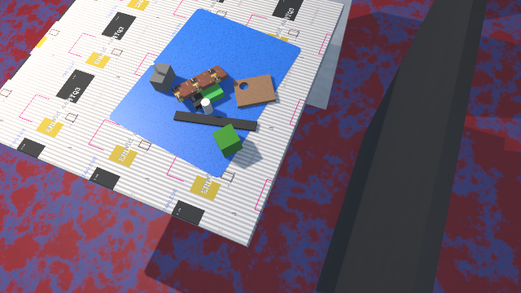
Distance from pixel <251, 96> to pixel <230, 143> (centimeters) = 16.7
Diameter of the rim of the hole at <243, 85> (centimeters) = 2.5
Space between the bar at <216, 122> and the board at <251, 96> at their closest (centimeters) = 3.4
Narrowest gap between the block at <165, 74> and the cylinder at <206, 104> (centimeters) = 12.2
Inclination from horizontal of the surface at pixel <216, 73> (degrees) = 25
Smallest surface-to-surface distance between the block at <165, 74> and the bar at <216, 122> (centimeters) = 6.8
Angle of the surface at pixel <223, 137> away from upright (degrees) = 90
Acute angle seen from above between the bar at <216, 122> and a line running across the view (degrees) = 11
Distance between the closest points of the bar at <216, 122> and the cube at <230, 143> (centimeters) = 1.2
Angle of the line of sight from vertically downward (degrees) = 24
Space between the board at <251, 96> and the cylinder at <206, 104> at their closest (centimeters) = 6.6
